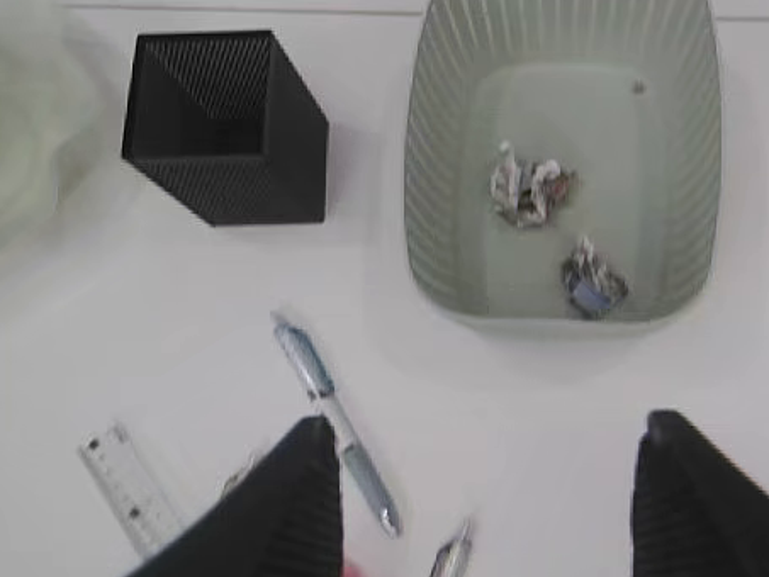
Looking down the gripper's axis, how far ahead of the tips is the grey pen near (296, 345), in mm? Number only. 324
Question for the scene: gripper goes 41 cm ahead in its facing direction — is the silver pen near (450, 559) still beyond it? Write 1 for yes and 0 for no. 0
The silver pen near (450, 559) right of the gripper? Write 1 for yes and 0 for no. 0
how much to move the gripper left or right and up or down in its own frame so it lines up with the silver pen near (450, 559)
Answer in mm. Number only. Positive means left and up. (13, -253)
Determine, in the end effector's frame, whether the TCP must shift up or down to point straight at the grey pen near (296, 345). down
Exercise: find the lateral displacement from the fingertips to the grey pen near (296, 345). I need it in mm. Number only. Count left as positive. 102
